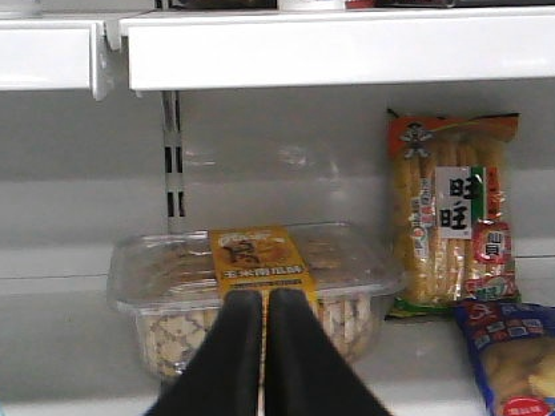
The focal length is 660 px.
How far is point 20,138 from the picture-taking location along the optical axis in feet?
2.128

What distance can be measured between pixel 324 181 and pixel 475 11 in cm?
39.9

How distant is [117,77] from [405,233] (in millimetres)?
390

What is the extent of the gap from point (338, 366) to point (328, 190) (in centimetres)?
60.0

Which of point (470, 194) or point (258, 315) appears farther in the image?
point (470, 194)

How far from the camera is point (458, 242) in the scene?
2.071 feet

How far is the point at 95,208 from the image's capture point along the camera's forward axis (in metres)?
0.677

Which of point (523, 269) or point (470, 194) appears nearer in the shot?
point (470, 194)

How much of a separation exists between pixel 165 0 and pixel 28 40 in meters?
0.350

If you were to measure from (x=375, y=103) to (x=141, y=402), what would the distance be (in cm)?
36.1

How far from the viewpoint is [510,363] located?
502mm

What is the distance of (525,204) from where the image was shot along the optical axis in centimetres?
71.0

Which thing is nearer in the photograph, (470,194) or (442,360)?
(442,360)

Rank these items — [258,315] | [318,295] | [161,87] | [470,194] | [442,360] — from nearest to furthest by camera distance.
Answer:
[258,315]
[161,87]
[318,295]
[442,360]
[470,194]

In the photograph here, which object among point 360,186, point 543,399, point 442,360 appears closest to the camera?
point 543,399

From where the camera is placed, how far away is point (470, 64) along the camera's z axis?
0.289 meters

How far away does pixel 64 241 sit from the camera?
2.250 feet

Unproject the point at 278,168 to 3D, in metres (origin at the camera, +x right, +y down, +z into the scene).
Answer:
(0.001, -0.042, 0.676)

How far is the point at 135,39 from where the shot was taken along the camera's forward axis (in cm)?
27.6

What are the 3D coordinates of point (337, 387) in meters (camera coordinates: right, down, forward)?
(0.008, 0.023, 0.084)

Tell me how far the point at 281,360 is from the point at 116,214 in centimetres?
61.3

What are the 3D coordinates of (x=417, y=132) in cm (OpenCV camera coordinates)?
(13.6, -7.4, 63.7)

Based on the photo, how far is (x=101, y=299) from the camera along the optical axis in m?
0.684
